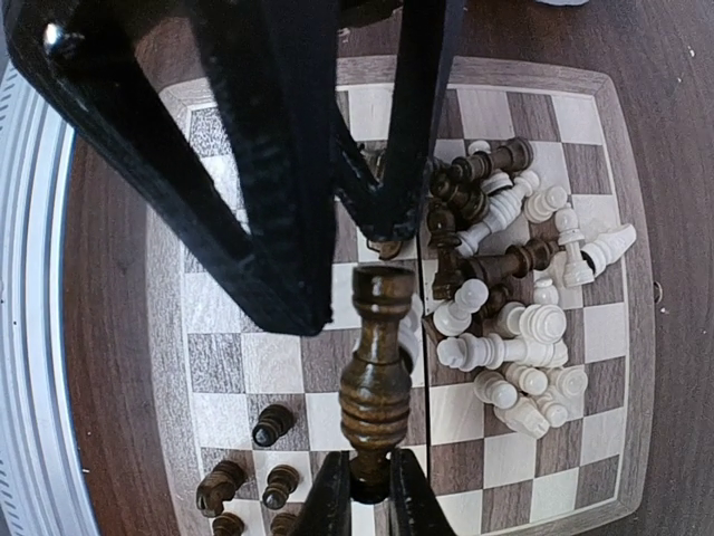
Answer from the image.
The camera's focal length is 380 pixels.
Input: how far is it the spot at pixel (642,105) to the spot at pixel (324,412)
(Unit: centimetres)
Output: 30.2 centimetres.
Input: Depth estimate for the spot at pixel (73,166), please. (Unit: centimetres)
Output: 21.1 centimetres.
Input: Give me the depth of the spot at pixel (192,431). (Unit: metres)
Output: 0.172 metres.
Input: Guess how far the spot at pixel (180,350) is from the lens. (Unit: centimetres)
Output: 17.6 centimetres.
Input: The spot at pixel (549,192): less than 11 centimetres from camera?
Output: Nope.
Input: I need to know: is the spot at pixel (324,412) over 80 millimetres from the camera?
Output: Yep.
